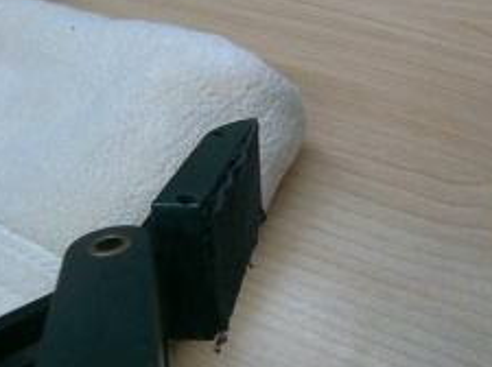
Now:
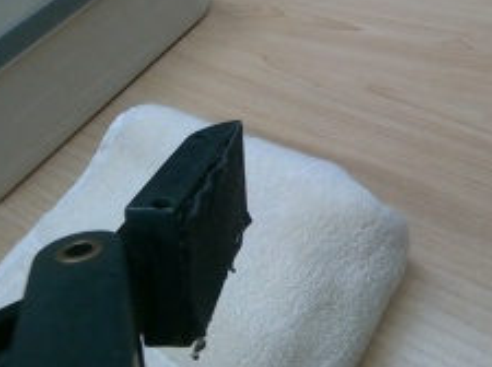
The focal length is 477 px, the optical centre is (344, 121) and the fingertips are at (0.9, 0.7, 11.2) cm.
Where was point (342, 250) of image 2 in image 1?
[223, 112]
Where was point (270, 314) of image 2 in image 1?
[136, 176]
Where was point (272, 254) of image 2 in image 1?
[141, 117]
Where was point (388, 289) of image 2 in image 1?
[279, 159]
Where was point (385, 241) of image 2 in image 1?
[274, 105]
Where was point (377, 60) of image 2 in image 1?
out of view
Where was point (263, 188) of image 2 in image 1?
[135, 56]
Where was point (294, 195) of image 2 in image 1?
[169, 59]
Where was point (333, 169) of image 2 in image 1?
[216, 38]
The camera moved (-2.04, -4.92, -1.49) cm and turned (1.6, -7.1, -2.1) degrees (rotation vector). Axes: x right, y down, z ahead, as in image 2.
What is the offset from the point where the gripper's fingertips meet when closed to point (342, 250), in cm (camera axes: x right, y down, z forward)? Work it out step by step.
Match in image 1: (223, 112)
Lens distortion: small
Corrected for the turn = (223, 112) rotated by (-1.6, 7.1, 2.1) degrees = (284, 122)
Disparity in y = 122 - 250 = -128 px
Pixels from centre = 122 - 121 = 1 px
Depth = (focal length * move down - pixels from centre * move ahead) / disparity = (477 * (-4.92) - 1 * (-1.49)) / (-128) = (-2346.84 - (-1.49)) / (-128) = -2345.35 / (-128) = 18.3 cm
Right of the camera = (x - centre x) * depth / focal length = (342 - 344) * 18.3 / 477 = -0.1 cm
Down from the camera = (y - centre y) * depth / focal length = (250 - 121) * 18.3 / 477 = 4.9 cm
Offset = (right, down, depth) - fingertips = (-0.1, 4.9, 18.3) - (0.9, 0.7, 11.2) = (-1.0, 4.2, 7.1) cm
Between the fingers? no
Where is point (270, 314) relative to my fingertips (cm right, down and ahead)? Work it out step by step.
Match in image 1: (136, 176)
Lens distortion: small
Corrected for the turn = (136, 176) rotated by (-1.6, 7.1, 2.1) degrees = (201, 180)
Disparity in y = 180 - 314 = -134 px
Pixels from centre = 180 - 121 = 59 px
Depth = (focal length * move down - pixels from centre * move ahead) / disparity = (477 * (-4.92) - 59 * (-1.49)) / (-134) = (-2346.84 - (-87.91)) / (-134) = -2258.93 / (-134) = 16.9 cm
Right of the camera = (x - centre x) * depth / focal length = (270 - 344) * 16.9 / 477 = -2.6 cm
Down from the camera = (y - centre y) * depth / focal length = (314 - 121) * 16.9 / 477 = 6.8 cm
Offset = (right, down, depth) - fingertips = (-2.6, 6.8, 16.9) - (0.9, 0.7, 11.2) = (-3.5, 6.1, 5.7) cm
Between the fingers? no
